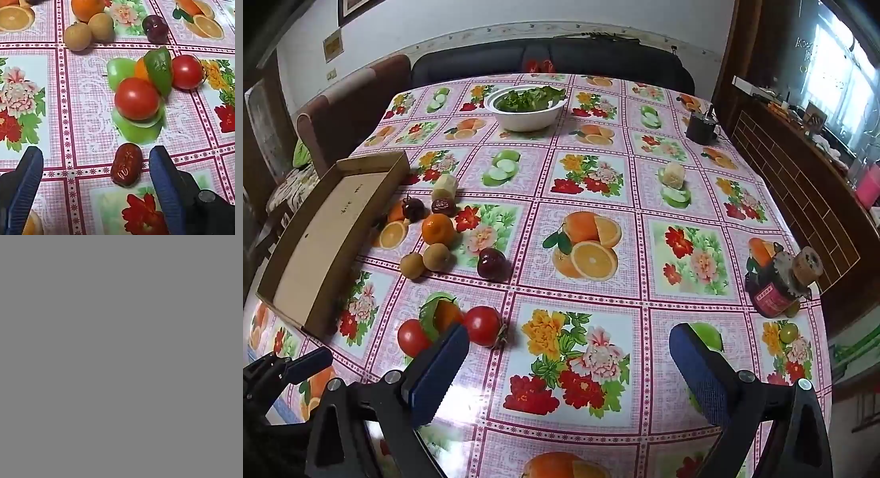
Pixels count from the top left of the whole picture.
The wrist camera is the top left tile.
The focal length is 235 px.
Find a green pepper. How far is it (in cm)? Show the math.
Position in the image: (158, 69)
Endpoints: (154, 49), (168, 96)
Apparent span = sqrt((168 - 154)^2 + (96 - 49)^2) = 49 px
True span ≈ 4.0 cm
Distance from the camera = focal length * true span / apparent span = 235 * 4.0 / 49 = 19.2 cm
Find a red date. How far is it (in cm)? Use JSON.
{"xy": [126, 169], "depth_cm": 14.7}
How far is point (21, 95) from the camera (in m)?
0.185
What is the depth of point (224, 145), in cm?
18.3
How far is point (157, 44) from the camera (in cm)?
24.4
